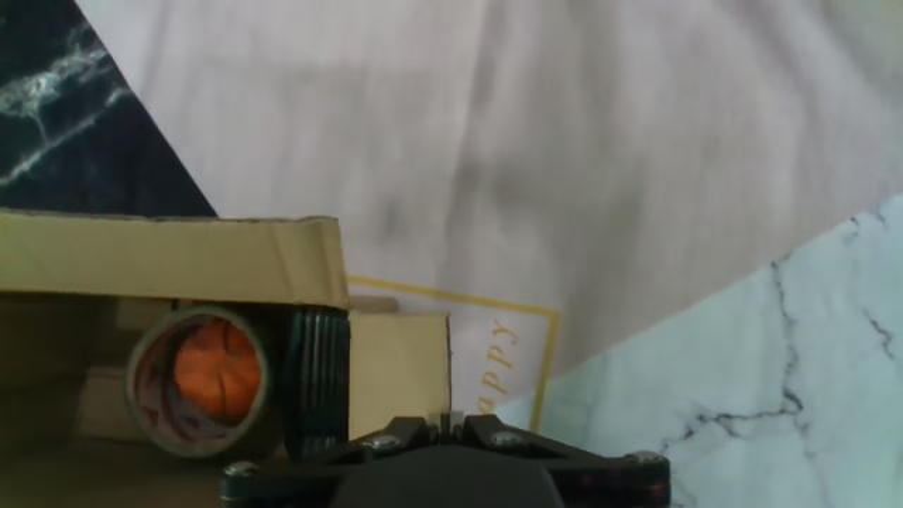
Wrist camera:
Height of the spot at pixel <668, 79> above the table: 0.0 inches
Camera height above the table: 16.9 inches
